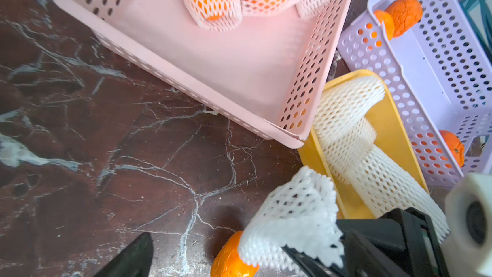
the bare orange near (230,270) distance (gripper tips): 12 centimeters
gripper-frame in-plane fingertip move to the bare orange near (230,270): 2 centimeters to the left, then 11 centimeters down
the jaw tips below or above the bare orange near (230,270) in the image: above
